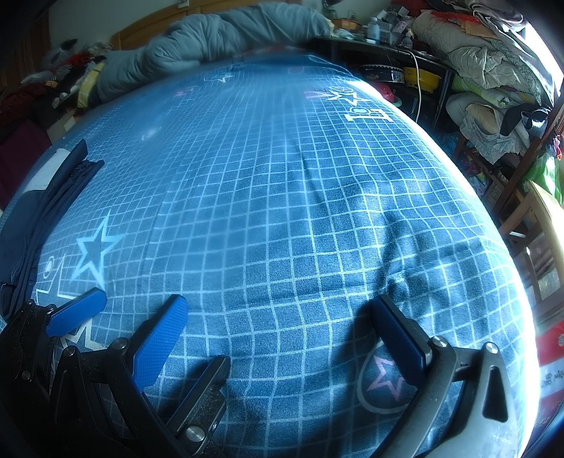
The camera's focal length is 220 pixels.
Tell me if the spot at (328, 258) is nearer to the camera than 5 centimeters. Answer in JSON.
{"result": false}
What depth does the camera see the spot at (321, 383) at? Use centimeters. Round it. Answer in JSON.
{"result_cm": 8}
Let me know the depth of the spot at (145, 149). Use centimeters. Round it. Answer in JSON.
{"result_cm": 26}
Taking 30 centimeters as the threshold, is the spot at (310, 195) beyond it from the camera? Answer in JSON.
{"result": false}
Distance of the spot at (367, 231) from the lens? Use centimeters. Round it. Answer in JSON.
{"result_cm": 13}
